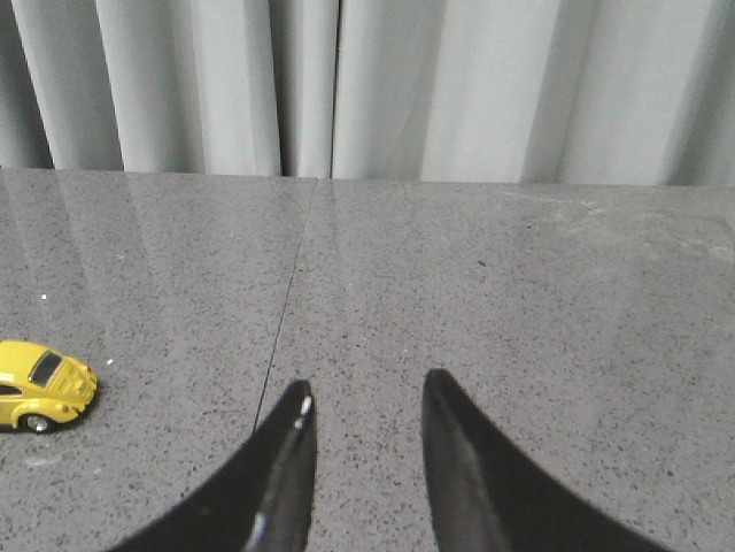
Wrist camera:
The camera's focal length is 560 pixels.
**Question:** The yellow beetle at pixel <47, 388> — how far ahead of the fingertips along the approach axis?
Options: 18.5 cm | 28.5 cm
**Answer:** 18.5 cm

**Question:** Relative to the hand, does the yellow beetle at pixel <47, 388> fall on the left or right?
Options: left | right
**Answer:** left

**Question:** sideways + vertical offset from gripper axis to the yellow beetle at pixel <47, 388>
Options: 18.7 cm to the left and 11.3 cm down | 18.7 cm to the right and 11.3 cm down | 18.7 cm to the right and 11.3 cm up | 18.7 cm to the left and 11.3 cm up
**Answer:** 18.7 cm to the left and 11.3 cm down

